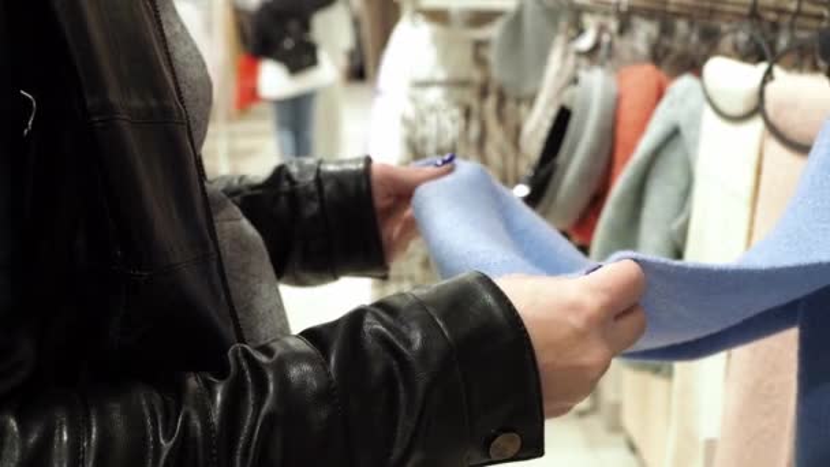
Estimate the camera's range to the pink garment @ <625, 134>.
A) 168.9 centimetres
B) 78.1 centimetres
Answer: A)
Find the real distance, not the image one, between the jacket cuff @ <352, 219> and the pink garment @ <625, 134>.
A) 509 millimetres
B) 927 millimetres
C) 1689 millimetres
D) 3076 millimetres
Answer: A)
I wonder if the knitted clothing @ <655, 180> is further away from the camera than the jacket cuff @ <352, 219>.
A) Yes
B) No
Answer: A)
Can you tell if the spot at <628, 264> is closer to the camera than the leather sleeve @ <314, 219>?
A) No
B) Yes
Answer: B)
